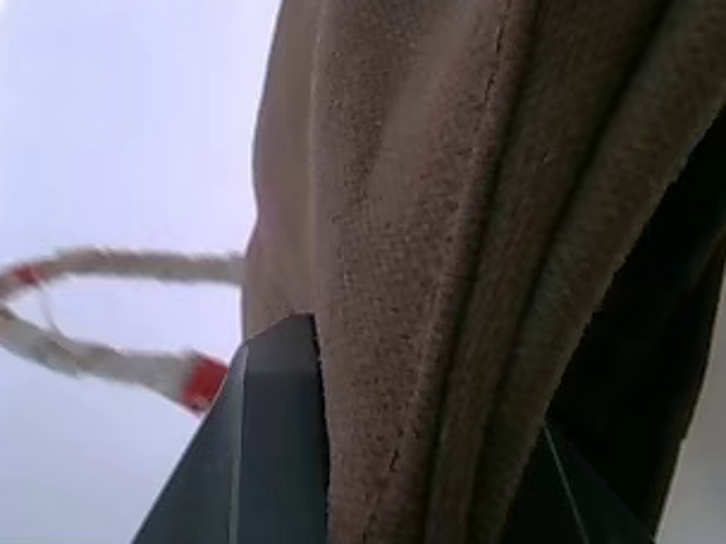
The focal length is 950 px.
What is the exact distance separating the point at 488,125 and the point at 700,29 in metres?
0.015

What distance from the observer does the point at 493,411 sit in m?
0.063

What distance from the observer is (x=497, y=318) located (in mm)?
62

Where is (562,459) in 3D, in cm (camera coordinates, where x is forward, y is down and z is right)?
(7.5, 1.5, 1.5)

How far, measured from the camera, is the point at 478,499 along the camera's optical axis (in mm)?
64

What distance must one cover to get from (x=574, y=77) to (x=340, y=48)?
0.036 m

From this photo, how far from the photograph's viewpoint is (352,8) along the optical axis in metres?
0.095

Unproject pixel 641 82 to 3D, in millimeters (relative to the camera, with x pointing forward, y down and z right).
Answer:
(64, -13, 18)

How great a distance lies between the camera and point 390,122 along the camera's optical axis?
0.082 metres

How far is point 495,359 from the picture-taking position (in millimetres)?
62

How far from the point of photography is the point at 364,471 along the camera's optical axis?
0.064m

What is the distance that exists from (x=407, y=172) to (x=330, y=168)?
1.7cm

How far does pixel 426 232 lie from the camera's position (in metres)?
0.066

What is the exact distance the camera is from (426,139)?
7.0cm

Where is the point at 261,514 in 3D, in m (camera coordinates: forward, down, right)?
(0.063, 0.016, -0.007)

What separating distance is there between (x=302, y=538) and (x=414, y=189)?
0.026 metres
